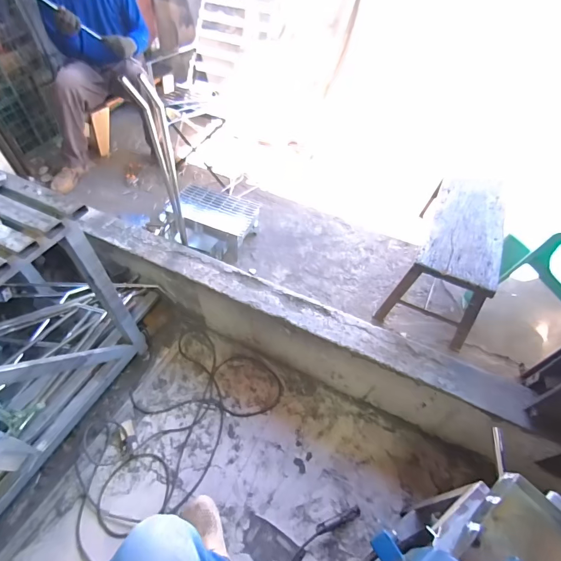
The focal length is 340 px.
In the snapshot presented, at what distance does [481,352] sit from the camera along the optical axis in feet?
4.500

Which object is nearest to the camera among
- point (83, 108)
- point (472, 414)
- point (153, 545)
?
point (153, 545)

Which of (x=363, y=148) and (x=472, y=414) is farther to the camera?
(x=363, y=148)

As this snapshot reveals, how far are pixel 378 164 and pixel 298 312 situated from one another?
158.7 cm

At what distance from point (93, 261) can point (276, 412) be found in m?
0.902

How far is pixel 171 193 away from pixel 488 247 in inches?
45.80

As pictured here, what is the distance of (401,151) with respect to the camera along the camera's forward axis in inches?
95.06

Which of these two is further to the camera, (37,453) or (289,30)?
(289,30)

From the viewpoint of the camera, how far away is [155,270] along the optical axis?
4.899 feet

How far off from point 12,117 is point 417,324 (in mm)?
2241

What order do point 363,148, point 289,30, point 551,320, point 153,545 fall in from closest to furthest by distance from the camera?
1. point 153,545
2. point 551,320
3. point 289,30
4. point 363,148

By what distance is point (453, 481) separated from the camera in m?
1.232

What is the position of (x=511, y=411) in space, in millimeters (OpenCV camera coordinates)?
(741, 420, 1084)

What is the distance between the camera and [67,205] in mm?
894

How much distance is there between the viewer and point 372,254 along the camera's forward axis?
5.438 ft

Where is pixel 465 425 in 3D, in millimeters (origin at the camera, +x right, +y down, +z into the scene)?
(648, 509, 1184)

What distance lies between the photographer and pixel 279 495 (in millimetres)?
1228

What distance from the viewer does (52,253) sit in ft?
5.455

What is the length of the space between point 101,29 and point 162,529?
212.6 cm

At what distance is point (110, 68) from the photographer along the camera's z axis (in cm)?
171.6

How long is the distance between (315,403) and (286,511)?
0.397 m

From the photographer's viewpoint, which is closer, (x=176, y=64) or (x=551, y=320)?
(x=551, y=320)

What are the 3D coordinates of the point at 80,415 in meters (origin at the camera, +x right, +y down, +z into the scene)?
(-0.745, 0.503, 1.258)
